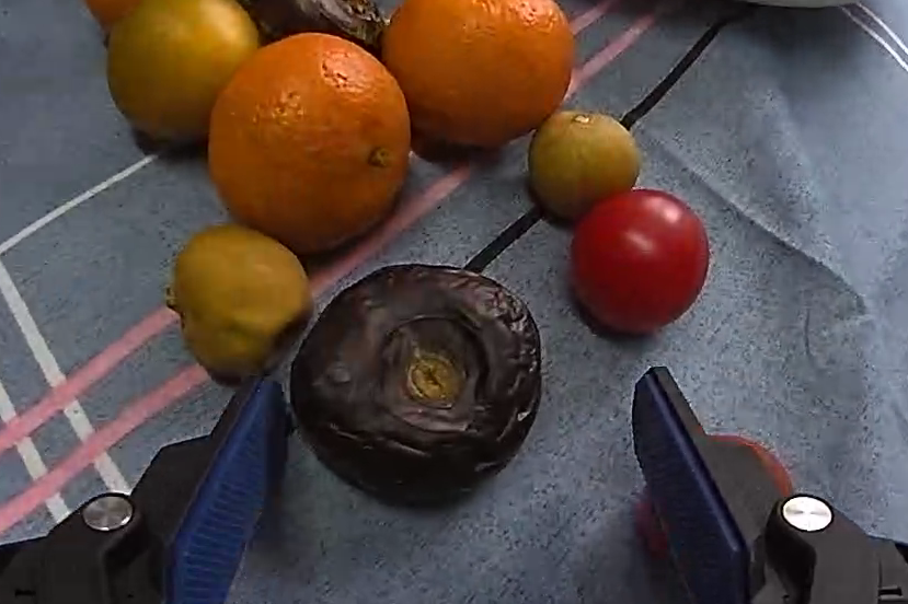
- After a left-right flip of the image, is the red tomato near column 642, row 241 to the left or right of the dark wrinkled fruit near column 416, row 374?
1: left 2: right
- 1
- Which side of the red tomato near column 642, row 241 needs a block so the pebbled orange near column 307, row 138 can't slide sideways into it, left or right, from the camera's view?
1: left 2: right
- 1
